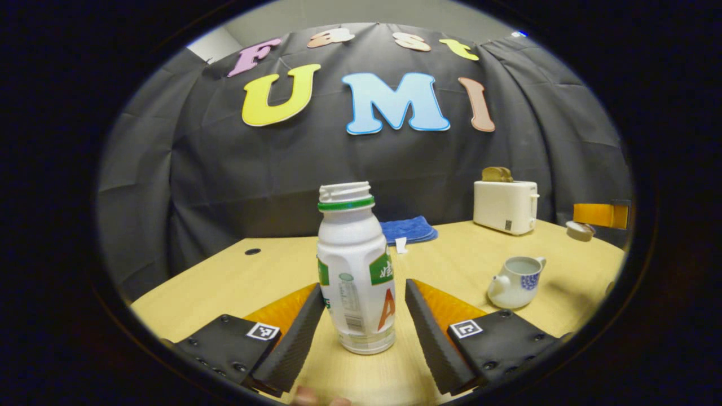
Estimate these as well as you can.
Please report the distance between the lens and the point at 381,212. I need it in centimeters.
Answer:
Roughly 59.1 cm
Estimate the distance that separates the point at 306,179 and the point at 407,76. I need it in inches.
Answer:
Roughly 23.9 in
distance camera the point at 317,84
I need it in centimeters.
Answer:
Roughly 52.9 cm
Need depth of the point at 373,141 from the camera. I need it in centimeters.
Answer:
Roughly 56.9 cm
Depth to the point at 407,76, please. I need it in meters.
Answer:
Roughly 0.524 m
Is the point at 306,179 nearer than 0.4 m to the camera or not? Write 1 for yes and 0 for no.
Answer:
0
